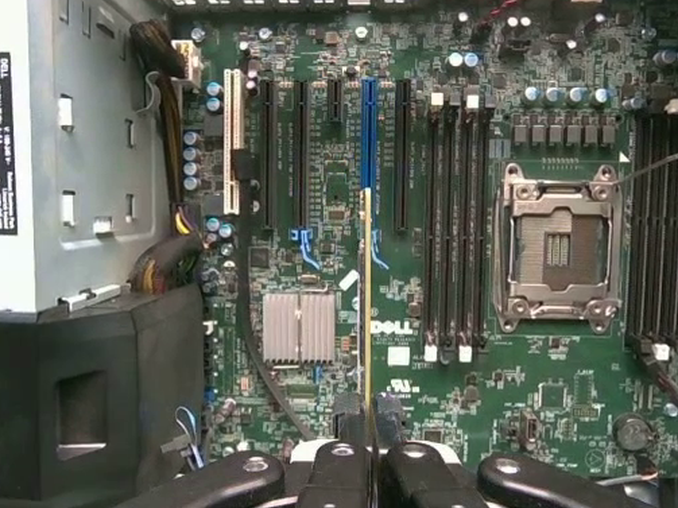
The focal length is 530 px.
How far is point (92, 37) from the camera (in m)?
0.233
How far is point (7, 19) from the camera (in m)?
0.186
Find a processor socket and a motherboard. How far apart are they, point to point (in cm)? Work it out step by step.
Processor socket: at (558, 228), depth ≈ 32.3 cm
Motherboard: at (460, 151), depth ≈ 32.4 cm
Offset in the image plane ≈ 7.6 cm
Depth offset = 32.4 - 32.3 = 0.1 cm
Distance = √(offset in the image plane² + depth offset²) = √(7.6² + 0.1²) = 7.6 cm
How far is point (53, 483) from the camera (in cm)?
19.9
